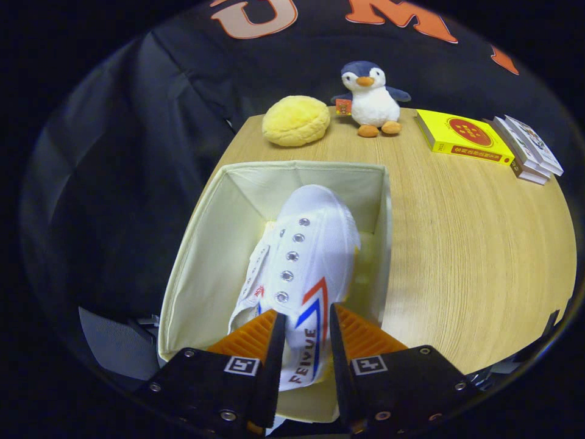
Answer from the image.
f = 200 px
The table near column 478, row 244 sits 23.8 centimeters from the camera.
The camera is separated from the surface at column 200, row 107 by 69.0 centimeters.
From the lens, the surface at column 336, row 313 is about 11.9 centimeters away.
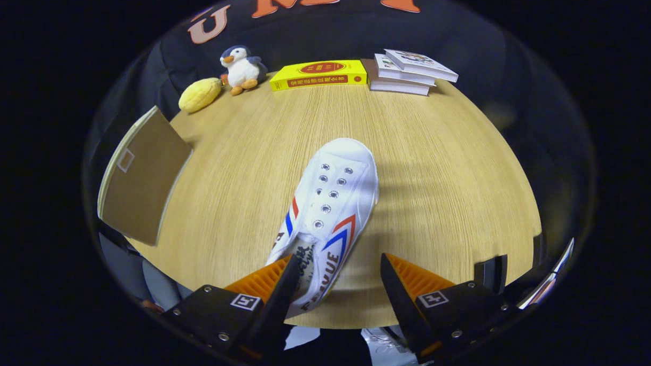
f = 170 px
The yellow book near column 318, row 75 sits 38.5 centimeters from the camera.
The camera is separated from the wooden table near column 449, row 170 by 22.8 centimeters.
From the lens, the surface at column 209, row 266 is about 18.3 centimeters away.
